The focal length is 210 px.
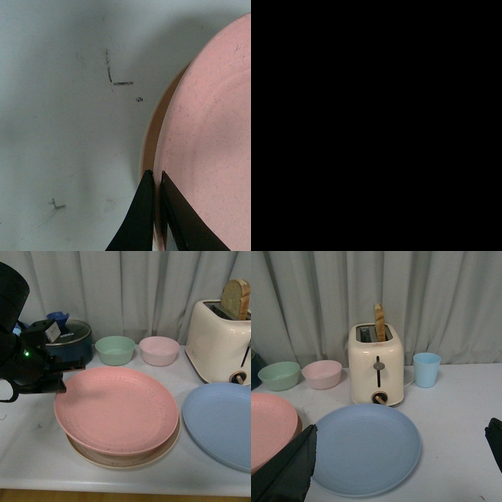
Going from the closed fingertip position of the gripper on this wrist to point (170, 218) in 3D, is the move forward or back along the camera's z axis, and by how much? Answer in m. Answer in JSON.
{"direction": "back", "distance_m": 0.030}

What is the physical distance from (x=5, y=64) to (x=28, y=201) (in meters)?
0.105

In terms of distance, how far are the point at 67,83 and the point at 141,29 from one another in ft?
0.264

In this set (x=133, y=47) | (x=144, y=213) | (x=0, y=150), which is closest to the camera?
(x=144, y=213)

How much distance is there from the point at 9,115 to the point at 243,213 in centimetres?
18.1

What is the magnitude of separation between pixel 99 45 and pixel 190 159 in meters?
0.118

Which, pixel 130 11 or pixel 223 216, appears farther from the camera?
pixel 130 11

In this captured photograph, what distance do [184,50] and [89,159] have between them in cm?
12.8

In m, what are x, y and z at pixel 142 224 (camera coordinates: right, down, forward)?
(0.005, 0.032, 0.066)

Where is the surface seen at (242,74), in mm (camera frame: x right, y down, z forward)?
(83, -36, 145)

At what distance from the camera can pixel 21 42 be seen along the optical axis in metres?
0.163

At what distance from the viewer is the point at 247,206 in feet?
0.456

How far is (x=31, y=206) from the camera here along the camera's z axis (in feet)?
0.511

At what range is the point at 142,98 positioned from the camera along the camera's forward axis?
0.179 meters

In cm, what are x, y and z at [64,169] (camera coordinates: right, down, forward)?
(-4.7, 3.4, 16.2)

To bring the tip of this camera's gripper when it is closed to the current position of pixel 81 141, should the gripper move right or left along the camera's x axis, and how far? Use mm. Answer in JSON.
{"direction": "left", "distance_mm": 47}

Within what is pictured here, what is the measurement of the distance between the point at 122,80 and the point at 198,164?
0.302ft

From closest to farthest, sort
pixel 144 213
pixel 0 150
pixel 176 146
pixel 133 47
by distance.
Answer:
pixel 144 213 → pixel 176 146 → pixel 0 150 → pixel 133 47

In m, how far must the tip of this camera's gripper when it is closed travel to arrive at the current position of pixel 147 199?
0.024

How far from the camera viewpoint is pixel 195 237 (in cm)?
6.1

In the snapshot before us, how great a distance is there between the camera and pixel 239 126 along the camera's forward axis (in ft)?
0.462

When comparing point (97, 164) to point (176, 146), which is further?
point (97, 164)

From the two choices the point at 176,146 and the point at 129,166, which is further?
the point at 129,166

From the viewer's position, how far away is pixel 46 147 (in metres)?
0.161

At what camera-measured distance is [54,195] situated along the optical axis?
159 millimetres

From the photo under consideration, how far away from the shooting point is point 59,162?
0.162m

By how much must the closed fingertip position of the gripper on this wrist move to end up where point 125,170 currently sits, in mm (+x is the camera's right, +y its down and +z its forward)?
(-12, 14, 70)
